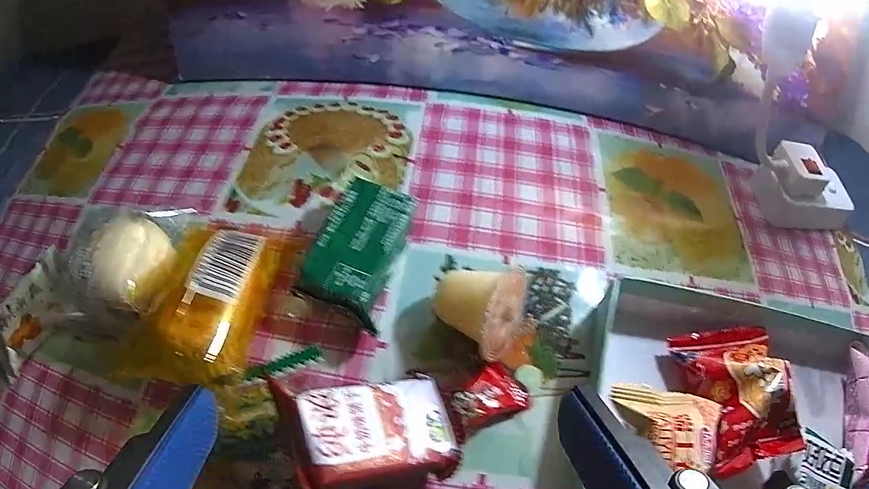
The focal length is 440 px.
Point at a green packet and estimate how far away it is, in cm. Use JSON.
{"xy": [348, 261], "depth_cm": 22.1}
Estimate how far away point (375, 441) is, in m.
0.16
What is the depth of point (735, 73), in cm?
23.3
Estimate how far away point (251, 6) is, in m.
0.29
